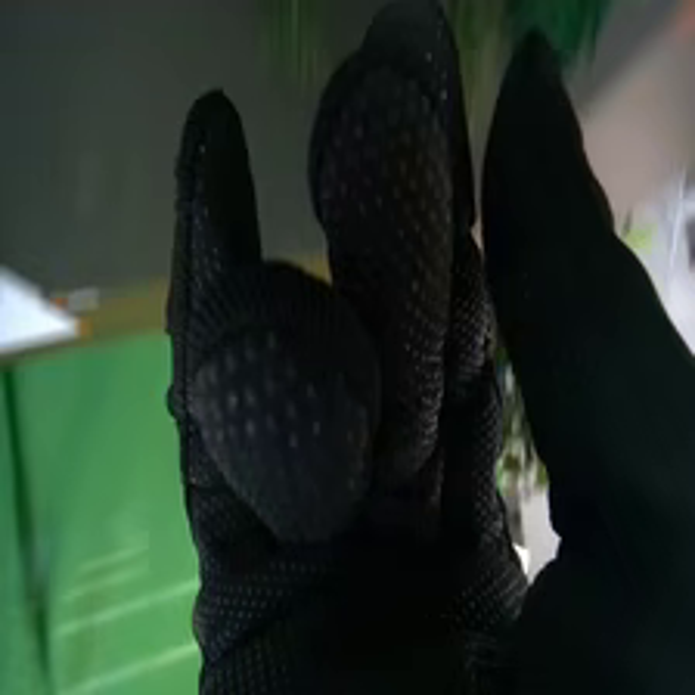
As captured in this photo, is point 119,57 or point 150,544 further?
point 150,544

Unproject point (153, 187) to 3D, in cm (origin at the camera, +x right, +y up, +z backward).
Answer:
(-12.2, 5.5, -21.6)

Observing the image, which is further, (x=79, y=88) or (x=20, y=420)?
(x=20, y=420)

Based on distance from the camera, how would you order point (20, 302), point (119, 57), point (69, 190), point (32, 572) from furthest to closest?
point (32, 572) → point (20, 302) → point (69, 190) → point (119, 57)

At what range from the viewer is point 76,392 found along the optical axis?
1.16m

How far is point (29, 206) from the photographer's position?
0.20 m

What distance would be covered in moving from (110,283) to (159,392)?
101.9 centimetres

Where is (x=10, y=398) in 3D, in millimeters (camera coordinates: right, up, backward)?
(-1103, -97, -1128)

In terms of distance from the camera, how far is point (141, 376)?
47.11 inches

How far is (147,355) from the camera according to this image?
1204mm

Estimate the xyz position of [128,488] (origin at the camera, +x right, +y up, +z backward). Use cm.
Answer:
(-74.6, -27.1, -116.7)

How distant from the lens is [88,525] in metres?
1.14

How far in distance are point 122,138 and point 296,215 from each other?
135 millimetres

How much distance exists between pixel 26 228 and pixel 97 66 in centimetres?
11.5

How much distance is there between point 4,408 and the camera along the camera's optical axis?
3.679 ft

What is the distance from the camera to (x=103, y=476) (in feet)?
3.80

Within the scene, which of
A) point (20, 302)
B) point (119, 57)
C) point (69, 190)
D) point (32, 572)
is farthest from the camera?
point (32, 572)

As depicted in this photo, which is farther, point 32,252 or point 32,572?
point 32,572

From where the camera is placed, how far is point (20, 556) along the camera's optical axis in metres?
1.09

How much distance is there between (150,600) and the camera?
3.790 ft

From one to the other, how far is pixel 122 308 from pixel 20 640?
3.937 ft

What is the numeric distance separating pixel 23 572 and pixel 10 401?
0.31m

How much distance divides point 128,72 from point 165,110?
0.02 meters
